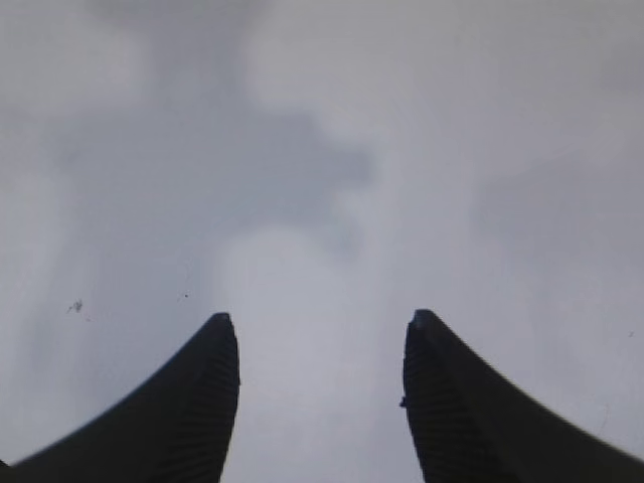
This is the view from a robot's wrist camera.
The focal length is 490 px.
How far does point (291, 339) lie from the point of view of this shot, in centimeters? 28.0 cm
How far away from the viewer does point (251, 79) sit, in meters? 0.280 m
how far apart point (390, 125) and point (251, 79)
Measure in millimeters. 84 mm
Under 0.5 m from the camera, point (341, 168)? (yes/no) yes
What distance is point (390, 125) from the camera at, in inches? 11.4 in
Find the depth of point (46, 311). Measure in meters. 0.265 m
